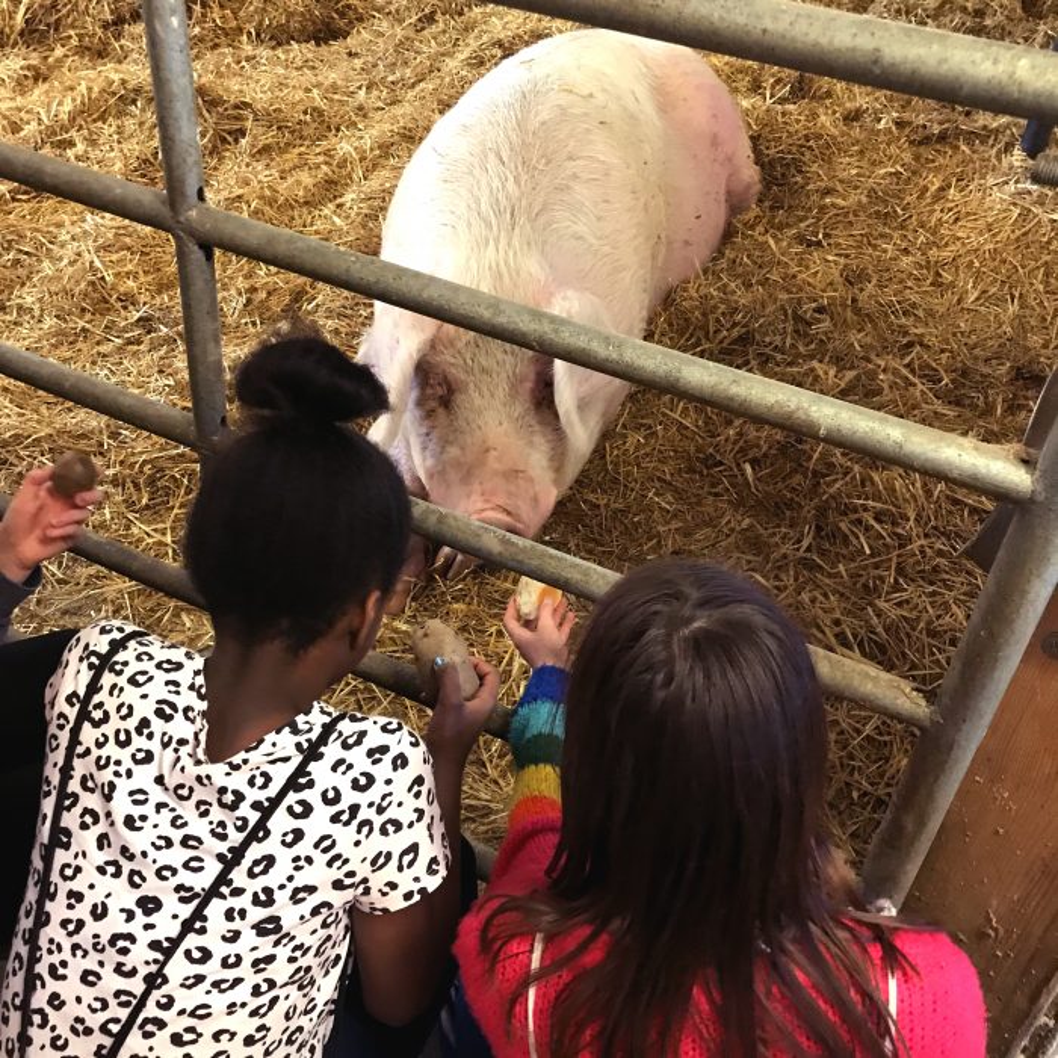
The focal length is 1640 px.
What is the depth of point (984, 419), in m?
2.504
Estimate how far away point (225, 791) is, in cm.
130.0
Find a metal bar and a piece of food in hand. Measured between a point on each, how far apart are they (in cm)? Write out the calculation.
Metal bar: pixel (632, 357), depth ≈ 142.6 cm
Piece of food in hand: pixel (445, 649), depth ≈ 169.5 cm
Offset in the image plane ≈ 32.6 cm
Depth offset = 169.5 - 142.6 = 26.9 cm
Straight-line distance = sqrt(offset in the image plane^2 + depth offset^2) = sqrt(32.6^2 + 26.9^2) = 42.3 cm
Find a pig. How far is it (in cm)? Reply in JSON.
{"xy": [550, 239], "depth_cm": 260.5}
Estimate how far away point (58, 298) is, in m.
2.837
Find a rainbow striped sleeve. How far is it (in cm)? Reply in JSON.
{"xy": [538, 745], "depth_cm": 156.6}
